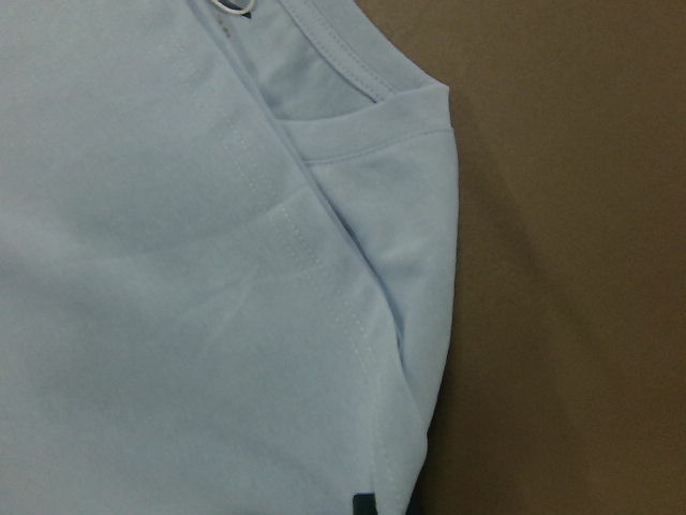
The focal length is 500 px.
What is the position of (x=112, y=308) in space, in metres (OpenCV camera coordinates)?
(-0.094, 0.021, 0.201)

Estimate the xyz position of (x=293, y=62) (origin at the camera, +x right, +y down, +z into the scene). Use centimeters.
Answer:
(-2.1, -7.8, 20.1)

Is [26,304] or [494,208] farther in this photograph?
[26,304]

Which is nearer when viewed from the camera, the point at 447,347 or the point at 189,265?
the point at 447,347

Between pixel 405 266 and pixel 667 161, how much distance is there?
0.103 meters

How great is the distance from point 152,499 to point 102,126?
15.3cm

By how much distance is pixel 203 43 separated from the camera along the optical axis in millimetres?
207

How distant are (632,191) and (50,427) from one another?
0.242m

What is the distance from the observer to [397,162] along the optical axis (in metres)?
0.189

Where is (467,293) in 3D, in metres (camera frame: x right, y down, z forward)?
(0.045, 0.014, 0.181)

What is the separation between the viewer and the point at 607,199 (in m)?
0.181

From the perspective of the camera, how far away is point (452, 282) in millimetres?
181

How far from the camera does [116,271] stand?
20.3 centimetres

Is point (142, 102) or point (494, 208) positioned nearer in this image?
point (494, 208)

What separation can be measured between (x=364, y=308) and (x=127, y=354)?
9.8 cm

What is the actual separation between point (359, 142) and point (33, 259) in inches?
5.64

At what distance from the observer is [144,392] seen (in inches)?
7.75

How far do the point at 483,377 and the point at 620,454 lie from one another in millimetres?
51

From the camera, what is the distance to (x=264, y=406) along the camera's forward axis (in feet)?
0.613

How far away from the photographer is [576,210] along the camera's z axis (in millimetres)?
181

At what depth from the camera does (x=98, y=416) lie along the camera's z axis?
0.649 ft
